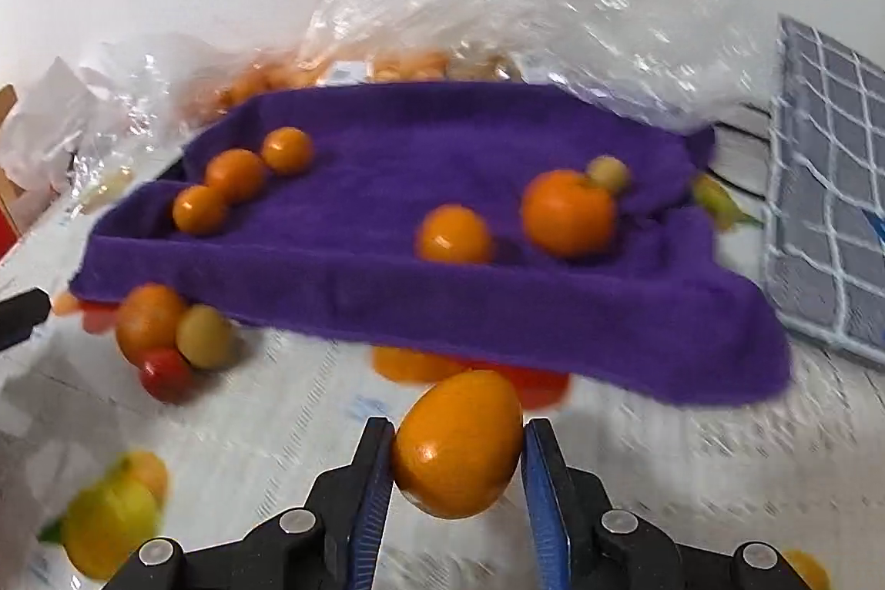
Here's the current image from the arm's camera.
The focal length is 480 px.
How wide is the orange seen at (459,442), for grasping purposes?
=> The orange seen at (459,442): about 3.1 cm.
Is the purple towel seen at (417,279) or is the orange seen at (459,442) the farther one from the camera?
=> Looks like the purple towel.
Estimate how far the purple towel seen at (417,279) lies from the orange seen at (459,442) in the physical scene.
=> That's roughly 8.3 cm.
